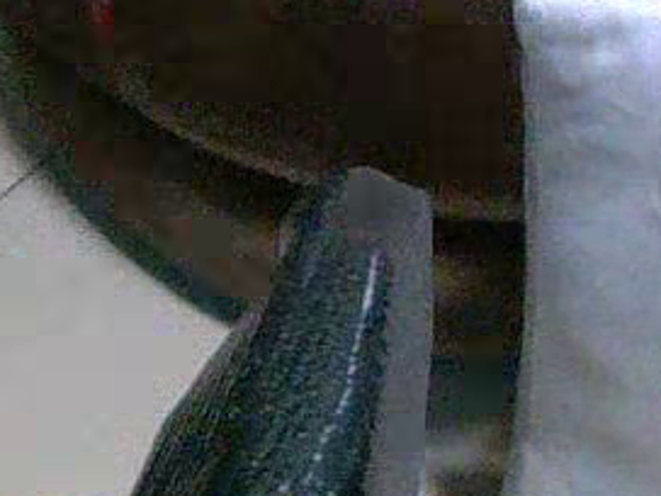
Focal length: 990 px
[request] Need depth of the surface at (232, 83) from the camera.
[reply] 49.7 centimetres
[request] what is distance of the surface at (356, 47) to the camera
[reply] 44.2 centimetres
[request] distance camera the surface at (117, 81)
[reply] 55.5 centimetres
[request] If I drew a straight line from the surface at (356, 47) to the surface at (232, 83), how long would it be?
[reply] 8.1 centimetres
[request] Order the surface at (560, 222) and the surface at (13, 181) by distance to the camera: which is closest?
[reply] the surface at (560, 222)
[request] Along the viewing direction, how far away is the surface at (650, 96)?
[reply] 32.3 centimetres
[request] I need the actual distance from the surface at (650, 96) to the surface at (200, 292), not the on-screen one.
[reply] 46.2 centimetres
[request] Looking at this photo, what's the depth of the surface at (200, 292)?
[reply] 73.3 centimetres
